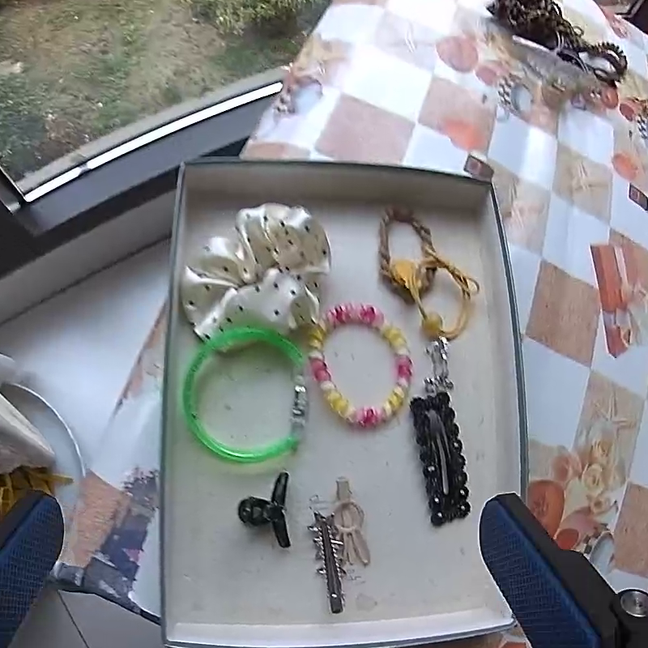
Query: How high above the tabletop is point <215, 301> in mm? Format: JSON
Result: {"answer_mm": 16}
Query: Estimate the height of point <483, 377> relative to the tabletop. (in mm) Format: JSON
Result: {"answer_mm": 0}
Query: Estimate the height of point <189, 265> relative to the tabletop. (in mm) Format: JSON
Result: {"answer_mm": 19}
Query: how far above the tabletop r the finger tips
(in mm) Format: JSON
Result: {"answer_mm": 168}
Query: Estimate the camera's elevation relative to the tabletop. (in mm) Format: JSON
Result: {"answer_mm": 303}
